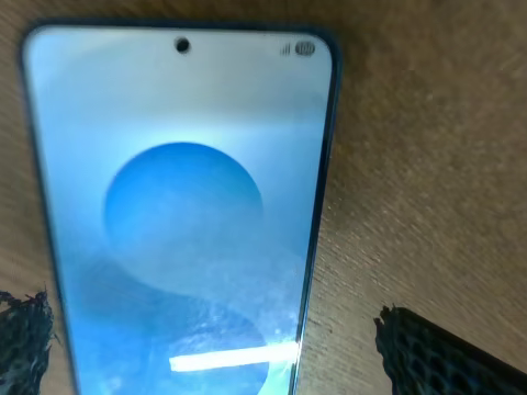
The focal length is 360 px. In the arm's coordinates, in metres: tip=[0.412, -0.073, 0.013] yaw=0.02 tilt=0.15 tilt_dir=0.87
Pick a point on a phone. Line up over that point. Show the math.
Phone: pixel (183, 198)
Where the gripper would land: (212, 279)
Offset right in the picture: about -0.008 m
Offset up in the picture: about 0.028 m
Picture right, in the arm's axes = (cos(yaw), sin(yaw)) = (cos(0.02), sin(0.02)) = (1.000, 0.020)
Picture up, in the arm's axes = (-sin(yaw), cos(yaw)) = (-0.020, 1.000)
Move = offset right * picture right + offset up * picture up = -0.008 * (1.000, 0.020) + 0.028 * (-0.020, 1.000) = (-0.009, 0.028) m
Goal = tip + move = (0.412, -0.073) + (-0.009, 0.028) = (0.403, -0.045) m
Length of the move = sqrt((-0.009)^2 + 0.028^2) = 0.029 m
Lined up already (within 0.02 m)? 0.029 >= 0.02, so no
